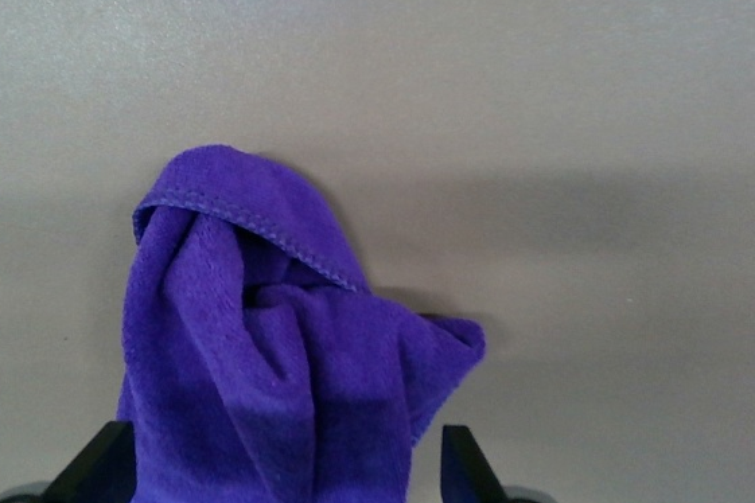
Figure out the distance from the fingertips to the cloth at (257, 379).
2.4 centimeters
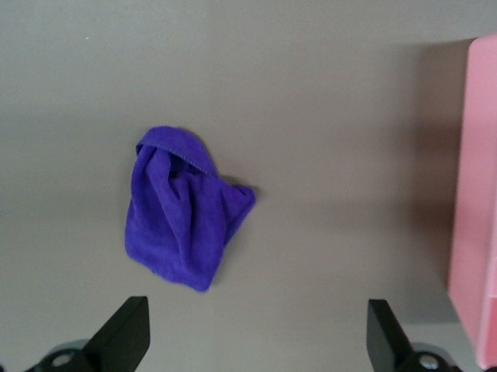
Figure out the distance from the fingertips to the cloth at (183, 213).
22.1 centimeters
